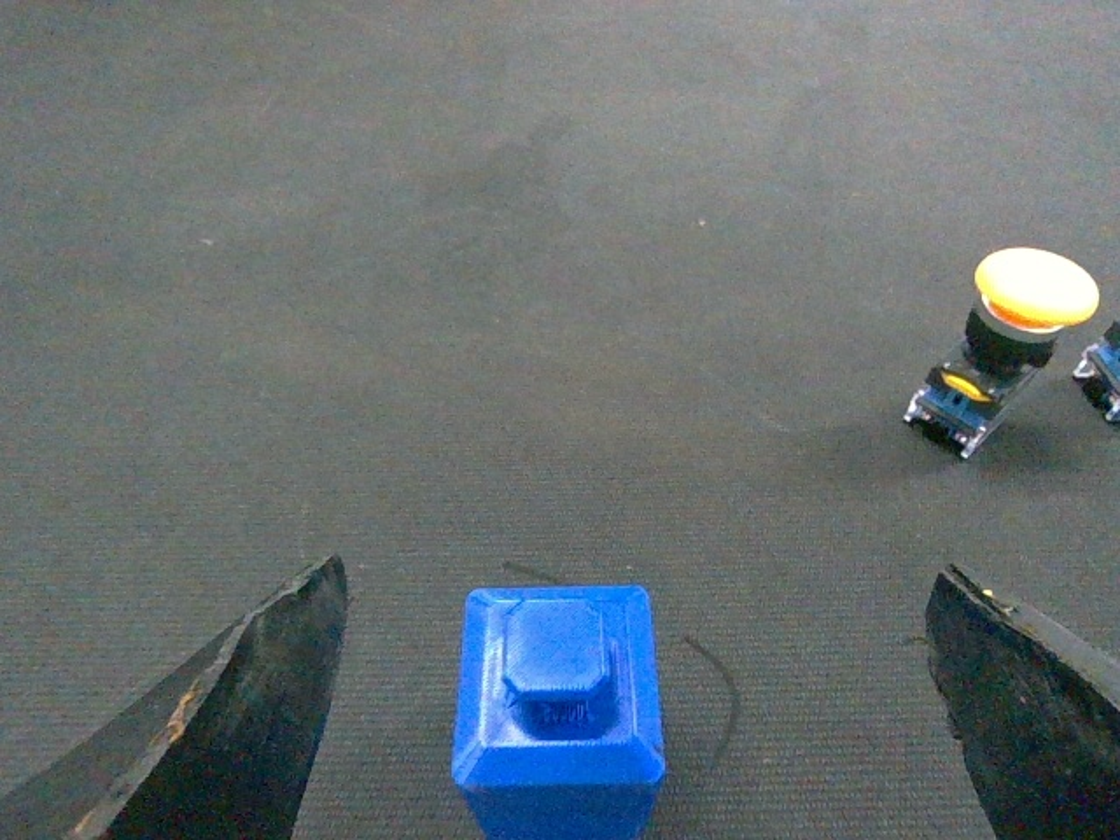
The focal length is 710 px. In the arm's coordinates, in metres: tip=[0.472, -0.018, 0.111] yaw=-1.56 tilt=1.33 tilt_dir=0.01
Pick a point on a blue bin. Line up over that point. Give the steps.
Blue bin: at (557, 756)
Where the gripper would land: (625, 761)
Offset right in the picture ≈ -0.014 m
Offset up in the picture ≈ 0.000 m
Picture right, in the arm's axes = (cos(yaw), sin(yaw)) = (cos(-1.56), sin(-1.56)) = (0.011, -1.000)
Picture up, in the arm's axes = (-sin(yaw), cos(yaw)) = (1.000, 0.011)
Move = offset right × picture right + offset up × picture up = -0.014 × (0.011, -1.000) + 0.000 × (1.000, 0.011) = (0.000, 0.014) m
New position = tip + move = (0.472, -0.018) + (0.000, 0.014) = (0.472, -0.004) m
Length of the move = √(0.000² + 0.014²) = 0.014 m
Lined up before moving (within 0.02 m)? 0.014 < 0.02, so yes
